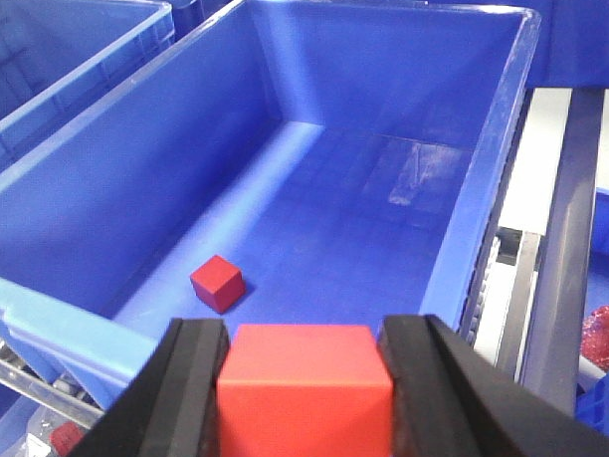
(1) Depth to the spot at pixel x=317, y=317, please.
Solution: 46.4 cm
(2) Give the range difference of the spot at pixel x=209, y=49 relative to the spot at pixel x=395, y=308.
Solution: 9.3 cm
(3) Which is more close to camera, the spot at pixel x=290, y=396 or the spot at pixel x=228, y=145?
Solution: The spot at pixel x=290, y=396
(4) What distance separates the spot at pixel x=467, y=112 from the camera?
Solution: 58.4 cm
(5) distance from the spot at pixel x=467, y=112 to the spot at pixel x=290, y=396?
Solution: 55.2 cm
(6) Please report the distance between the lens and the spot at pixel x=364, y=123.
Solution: 65.6 cm
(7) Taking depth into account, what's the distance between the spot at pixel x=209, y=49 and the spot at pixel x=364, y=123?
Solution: 22.2 cm
